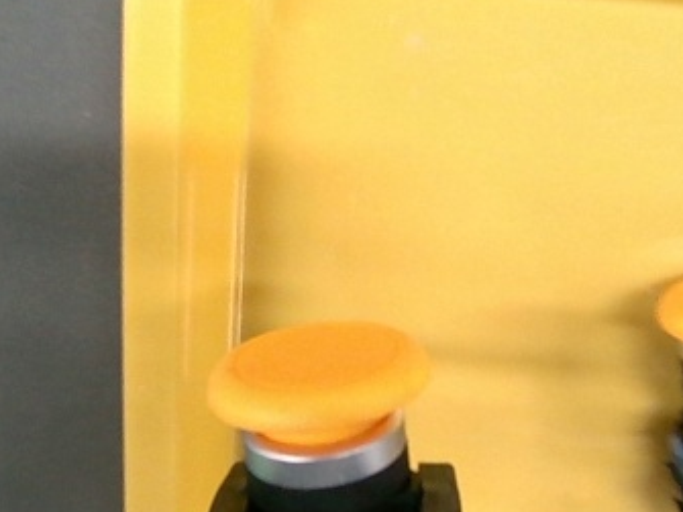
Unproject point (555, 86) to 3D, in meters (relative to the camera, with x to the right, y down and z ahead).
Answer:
(0.057, -0.045, 0.206)

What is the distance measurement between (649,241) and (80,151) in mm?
162

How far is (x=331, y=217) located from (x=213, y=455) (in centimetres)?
7.8

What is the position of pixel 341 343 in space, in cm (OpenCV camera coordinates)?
(0.0, 1.7, 15.4)

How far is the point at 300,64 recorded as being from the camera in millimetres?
211

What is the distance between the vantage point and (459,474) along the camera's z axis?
0.243 metres

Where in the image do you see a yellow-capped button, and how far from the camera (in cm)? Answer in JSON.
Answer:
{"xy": [317, 411], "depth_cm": 13.2}

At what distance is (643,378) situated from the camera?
22.9 centimetres

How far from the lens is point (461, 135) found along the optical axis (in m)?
0.212

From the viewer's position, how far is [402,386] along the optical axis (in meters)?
0.139

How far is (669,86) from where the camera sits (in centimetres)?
20.4

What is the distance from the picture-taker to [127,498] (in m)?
0.222

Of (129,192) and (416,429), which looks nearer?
(129,192)

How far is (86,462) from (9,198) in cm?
8.7

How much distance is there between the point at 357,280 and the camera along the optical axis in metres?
0.227

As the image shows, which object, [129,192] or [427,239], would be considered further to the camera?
[427,239]

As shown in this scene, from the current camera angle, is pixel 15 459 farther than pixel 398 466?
Yes

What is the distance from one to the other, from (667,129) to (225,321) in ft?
0.434
